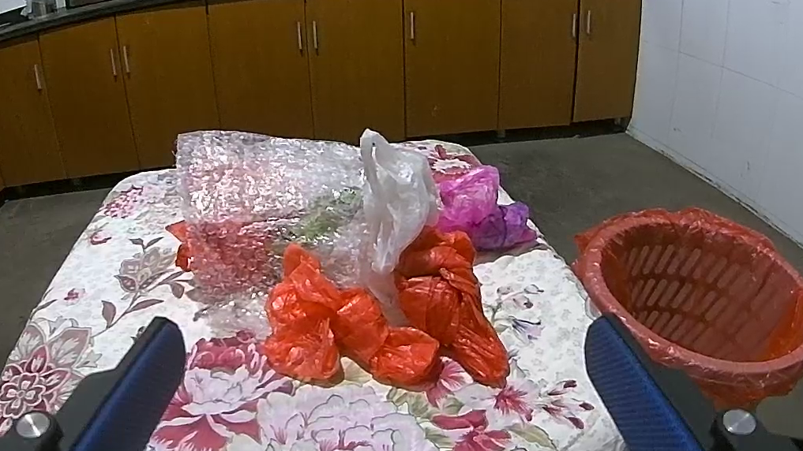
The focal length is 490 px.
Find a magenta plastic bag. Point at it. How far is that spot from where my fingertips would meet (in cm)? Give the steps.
Where the fingertips would meet: at (386, 314), depth ~ 13.1 cm
Magenta plastic bag: at (470, 198), depth ~ 46.0 cm
Ahead = object depth - fingertip depth = 46.0 - 13.1 = 32.9 cm
Right of the fingertips ~ 8.0 cm
Down from the fingertips ~ -2.5 cm
Total distance = sqrt(ahead**2 + right**2 + down**2) = sqrt(32.9**2 + 8.0**2 + (-2.5)**2) = 34.0 cm
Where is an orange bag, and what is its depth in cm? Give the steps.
Pixel: (440, 298)
Edge pixels: (422, 231), (466, 370)
Apparent span = sqrt((466 - 422)**2 + (370 - 231)**2) = 146 px
Physical span ~ 11.5 cm
Distance from the camera = focal length * physical span / apparent span = 490 * 11.5 / 146 = 38.6 cm
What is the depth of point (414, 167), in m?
0.385
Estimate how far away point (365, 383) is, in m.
0.337
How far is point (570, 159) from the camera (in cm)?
195.7
